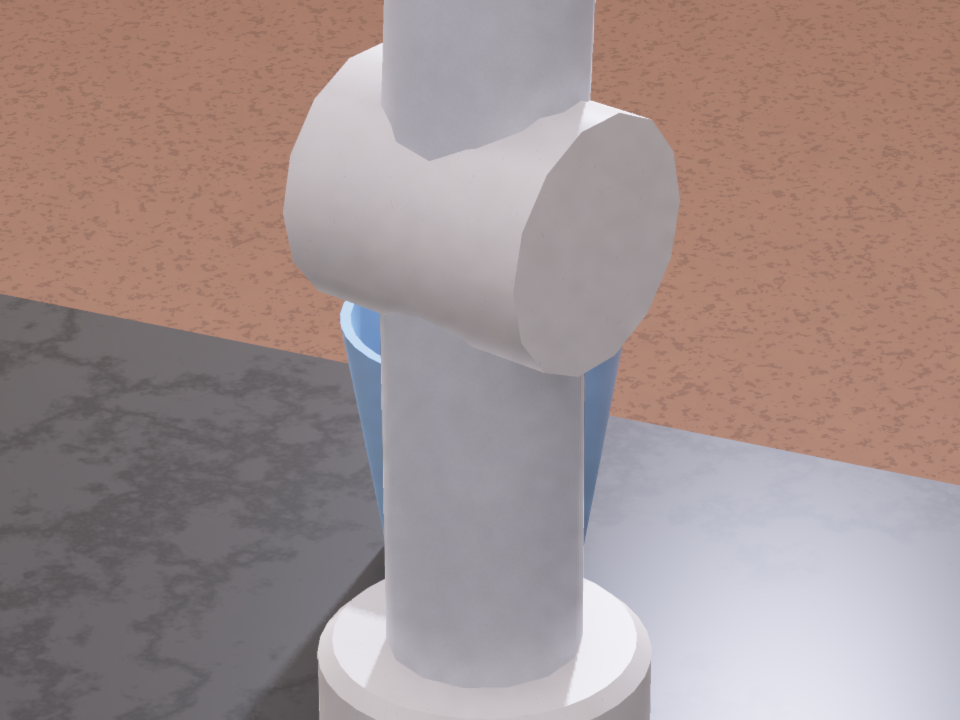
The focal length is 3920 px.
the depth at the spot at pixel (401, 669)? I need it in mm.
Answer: approx. 1036 mm
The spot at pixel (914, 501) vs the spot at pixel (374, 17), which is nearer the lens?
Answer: the spot at pixel (914, 501)
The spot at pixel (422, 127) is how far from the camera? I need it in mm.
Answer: approx. 961 mm
